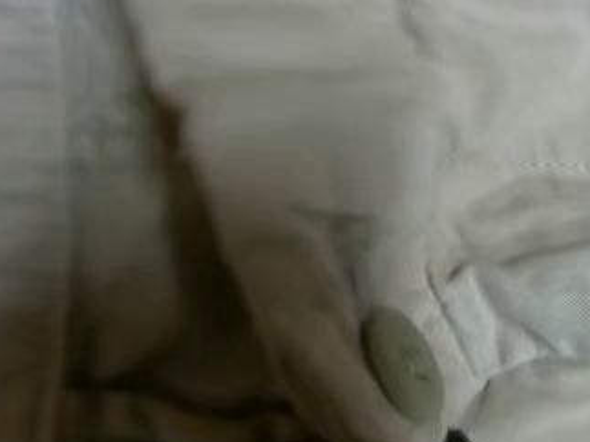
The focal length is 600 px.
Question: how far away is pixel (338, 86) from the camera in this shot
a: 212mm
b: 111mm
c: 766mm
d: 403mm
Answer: b

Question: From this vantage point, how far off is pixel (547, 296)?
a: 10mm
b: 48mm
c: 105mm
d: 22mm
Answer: c

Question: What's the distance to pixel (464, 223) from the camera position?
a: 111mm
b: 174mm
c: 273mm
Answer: a

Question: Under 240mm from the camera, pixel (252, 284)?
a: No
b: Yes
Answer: b

